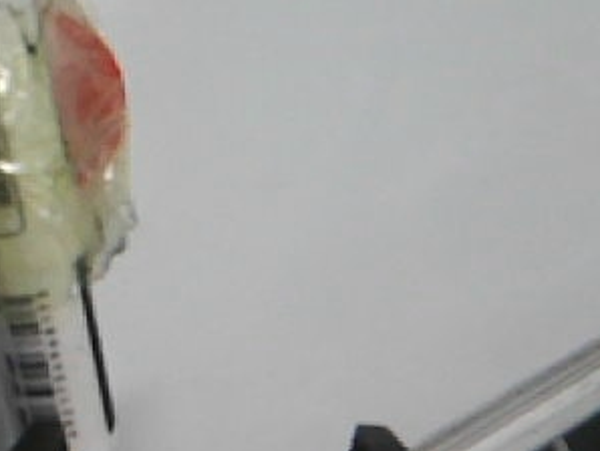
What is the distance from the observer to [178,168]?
0.504ft

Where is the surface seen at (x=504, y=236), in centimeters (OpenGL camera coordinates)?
(4.3, -0.2, -21.4)

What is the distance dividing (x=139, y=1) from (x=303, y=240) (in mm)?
55

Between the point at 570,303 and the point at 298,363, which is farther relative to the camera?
the point at 570,303

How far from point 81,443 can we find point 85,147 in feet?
0.13

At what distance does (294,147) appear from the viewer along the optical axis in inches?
6.62

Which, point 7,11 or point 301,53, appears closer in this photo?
point 7,11

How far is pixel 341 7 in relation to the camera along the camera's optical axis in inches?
6.47

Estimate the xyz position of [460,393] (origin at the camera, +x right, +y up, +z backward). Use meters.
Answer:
(0.035, -0.037, -0.223)

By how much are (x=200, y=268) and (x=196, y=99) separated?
0.095ft

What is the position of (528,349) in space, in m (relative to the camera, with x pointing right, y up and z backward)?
(0.052, -0.028, -0.234)

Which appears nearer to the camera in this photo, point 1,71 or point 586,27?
point 1,71

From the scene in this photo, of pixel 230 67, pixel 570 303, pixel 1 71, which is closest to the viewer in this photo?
pixel 1 71

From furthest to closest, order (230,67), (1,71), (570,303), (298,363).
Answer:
(570,303) → (298,363) → (230,67) → (1,71)

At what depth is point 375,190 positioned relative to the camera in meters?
0.18

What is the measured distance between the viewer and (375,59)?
17.3 cm

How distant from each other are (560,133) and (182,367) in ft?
0.32

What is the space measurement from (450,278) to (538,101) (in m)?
0.04

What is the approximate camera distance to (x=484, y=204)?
0.21 m

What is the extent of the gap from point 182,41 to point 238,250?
3.9 centimetres

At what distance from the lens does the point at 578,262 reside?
234 millimetres

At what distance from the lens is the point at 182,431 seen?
0.567 feet

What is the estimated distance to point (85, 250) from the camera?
12.6 centimetres
